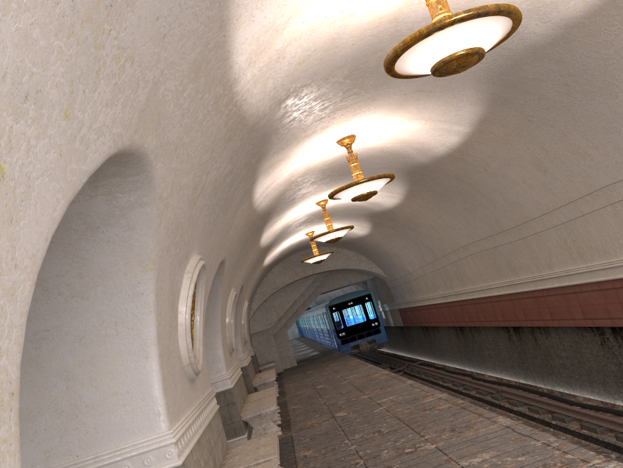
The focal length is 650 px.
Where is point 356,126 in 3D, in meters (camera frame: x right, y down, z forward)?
(0.62, -1.49, 8.99)

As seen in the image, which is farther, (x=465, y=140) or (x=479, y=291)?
(x=479, y=291)

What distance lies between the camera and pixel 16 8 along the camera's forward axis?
6.08 ft

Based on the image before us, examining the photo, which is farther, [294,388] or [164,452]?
[294,388]

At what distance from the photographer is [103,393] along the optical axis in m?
4.79

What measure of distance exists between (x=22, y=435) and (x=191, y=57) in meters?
3.02

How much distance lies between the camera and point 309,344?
131 feet

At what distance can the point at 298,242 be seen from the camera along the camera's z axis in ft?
67.5

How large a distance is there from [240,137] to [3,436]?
14.0ft

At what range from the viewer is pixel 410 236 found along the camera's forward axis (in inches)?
670

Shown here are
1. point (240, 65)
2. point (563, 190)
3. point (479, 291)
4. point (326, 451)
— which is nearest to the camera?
point (240, 65)

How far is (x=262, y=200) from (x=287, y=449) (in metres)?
3.66

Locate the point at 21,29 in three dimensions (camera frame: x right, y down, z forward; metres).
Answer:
(-0.85, -0.60, 1.92)

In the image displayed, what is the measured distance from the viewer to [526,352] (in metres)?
13.3

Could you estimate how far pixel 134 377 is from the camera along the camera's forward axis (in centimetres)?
481

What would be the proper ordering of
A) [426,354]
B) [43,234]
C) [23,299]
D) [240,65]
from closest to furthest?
1. [23,299]
2. [43,234]
3. [240,65]
4. [426,354]

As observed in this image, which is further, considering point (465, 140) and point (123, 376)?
point (465, 140)

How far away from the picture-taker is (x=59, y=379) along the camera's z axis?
476cm

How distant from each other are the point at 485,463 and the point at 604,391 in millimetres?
5520

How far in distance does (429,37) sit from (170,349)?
319 cm

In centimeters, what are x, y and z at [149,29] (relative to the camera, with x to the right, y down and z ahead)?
(-73, -92, 292)

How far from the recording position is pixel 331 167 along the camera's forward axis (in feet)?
36.4

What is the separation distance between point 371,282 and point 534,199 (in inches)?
750
